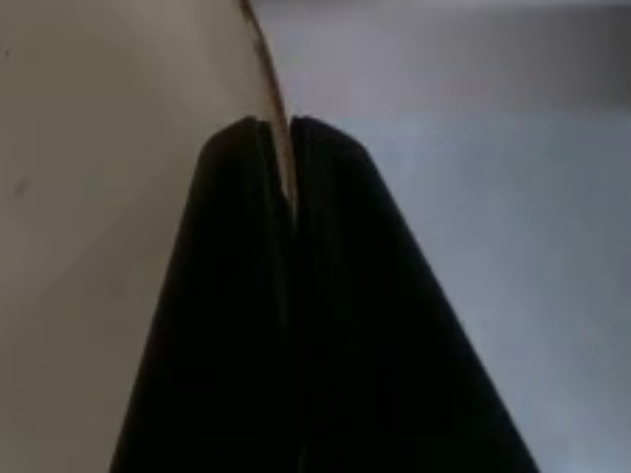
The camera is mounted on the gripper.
Prompt: what is distance of the surface at (471, 161) to the camera
Response: About 59.2 cm.

Prompt: How much is the distance from the surface at (85, 40) to the surface at (601, 282)?
Response: About 49.4 cm.

Prompt: How far off is the surface at (601, 282) from whoever took this picture?
Response: About 59.2 cm.

Prompt: Depth of the surface at (539, 274) minus depth of the surface at (85, 40)?
Response: About 44.6 cm.

